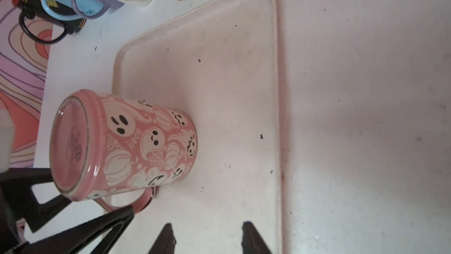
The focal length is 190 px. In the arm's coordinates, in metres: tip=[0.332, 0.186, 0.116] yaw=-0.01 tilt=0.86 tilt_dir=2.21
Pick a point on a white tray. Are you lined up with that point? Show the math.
White tray: at (201, 65)
Going straight down, the gripper lands at: (264, 199)
Error right in the picture ≈ -0.066 m
Error up in the picture ≈ 0.137 m
Picture right, in the arm's axes = (cos(yaw), sin(yaw)) = (cos(-0.01), sin(-0.01)) = (1.000, -0.010)
Picture up, in the arm's axes = (-sin(yaw), cos(yaw)) = (0.010, 1.000)
Move = error right × picture right + error up × picture up = -0.066 × (1.000, -0.010) + 0.137 × (0.010, 1.000) = (-0.065, 0.138) m
Target = tip + move = (0.332, 0.186) + (-0.065, 0.138) = (0.267, 0.324) m
Distance to move = √((-0.065)² + 0.138²) = 0.153 m
Lined up (within 0.02 m)? 0.153 ≥ 0.02, so no
